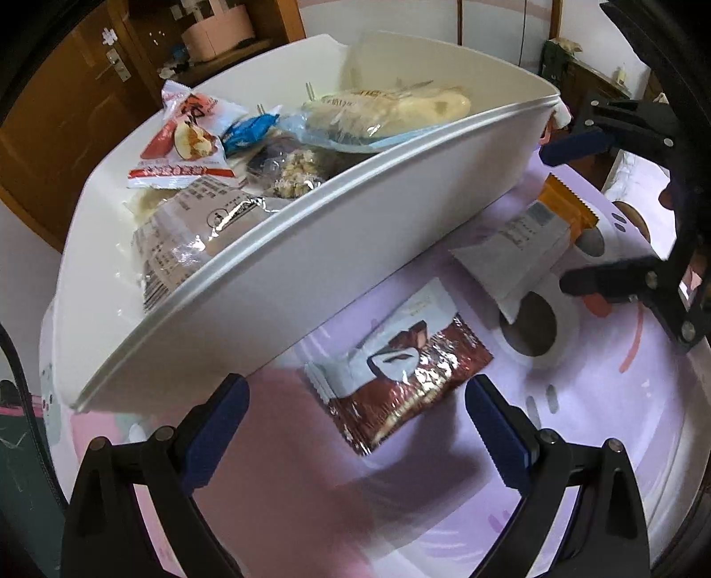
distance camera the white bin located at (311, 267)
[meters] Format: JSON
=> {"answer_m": 0.093}
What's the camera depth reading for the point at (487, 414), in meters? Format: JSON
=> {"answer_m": 0.085}
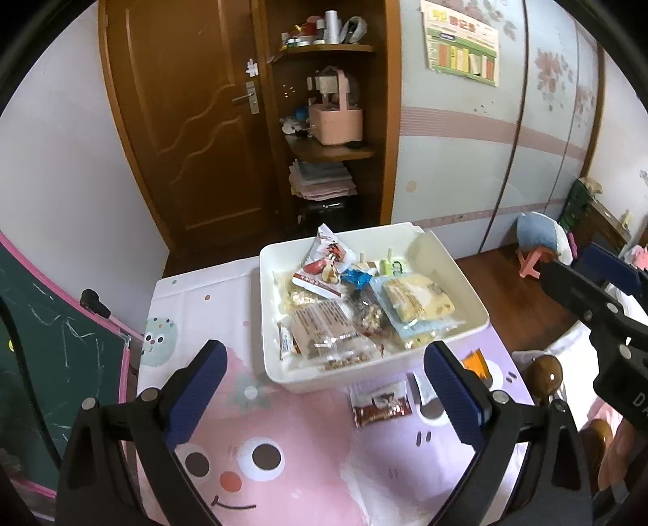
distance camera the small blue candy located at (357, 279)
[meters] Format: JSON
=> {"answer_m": 0.419}
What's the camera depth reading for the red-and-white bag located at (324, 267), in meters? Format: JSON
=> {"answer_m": 0.395}
